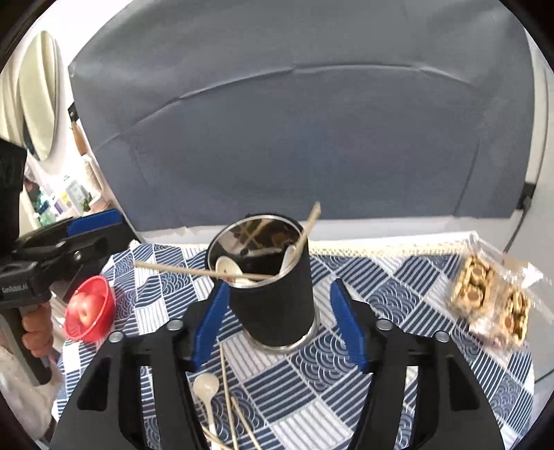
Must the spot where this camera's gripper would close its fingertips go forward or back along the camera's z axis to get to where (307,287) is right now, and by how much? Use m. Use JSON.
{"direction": "forward", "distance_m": 0.090}

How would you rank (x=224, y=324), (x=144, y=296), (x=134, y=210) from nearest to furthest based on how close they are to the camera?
(x=224, y=324), (x=144, y=296), (x=134, y=210)

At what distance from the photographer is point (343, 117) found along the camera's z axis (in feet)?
0.986

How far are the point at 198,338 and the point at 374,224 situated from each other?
1.435ft

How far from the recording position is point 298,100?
295 millimetres

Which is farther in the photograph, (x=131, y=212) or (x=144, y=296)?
(x=131, y=212)

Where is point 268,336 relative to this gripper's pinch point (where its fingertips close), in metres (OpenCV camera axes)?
(-0.011, 0.097, 0.114)

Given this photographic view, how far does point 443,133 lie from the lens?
0.266m

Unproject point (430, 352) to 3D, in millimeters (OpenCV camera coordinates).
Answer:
(59, 47, 55)

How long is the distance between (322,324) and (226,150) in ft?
1.137

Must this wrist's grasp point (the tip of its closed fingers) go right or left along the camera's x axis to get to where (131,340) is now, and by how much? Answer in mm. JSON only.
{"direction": "left", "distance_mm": 60}

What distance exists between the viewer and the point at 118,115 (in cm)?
33.8

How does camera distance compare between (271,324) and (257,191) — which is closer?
(271,324)

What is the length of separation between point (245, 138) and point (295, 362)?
37.1cm

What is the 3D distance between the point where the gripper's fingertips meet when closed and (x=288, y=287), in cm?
6.0

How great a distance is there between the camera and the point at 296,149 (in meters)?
0.357

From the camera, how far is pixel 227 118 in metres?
0.333

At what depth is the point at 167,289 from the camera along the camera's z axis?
0.386m

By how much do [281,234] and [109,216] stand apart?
18.8 centimetres

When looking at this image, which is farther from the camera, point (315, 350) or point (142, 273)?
point (142, 273)

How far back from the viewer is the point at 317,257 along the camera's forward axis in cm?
39.0

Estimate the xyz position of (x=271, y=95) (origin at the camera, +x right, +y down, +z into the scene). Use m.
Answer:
(-0.007, -0.219, 0.295)

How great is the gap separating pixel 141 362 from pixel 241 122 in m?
0.367

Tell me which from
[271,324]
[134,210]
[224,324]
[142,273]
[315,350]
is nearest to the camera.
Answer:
[271,324]

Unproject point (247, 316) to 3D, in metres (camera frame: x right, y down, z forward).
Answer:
(-0.031, 0.091, 0.212)

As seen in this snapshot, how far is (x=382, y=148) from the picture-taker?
322 mm

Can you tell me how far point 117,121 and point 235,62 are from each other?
12.60 inches
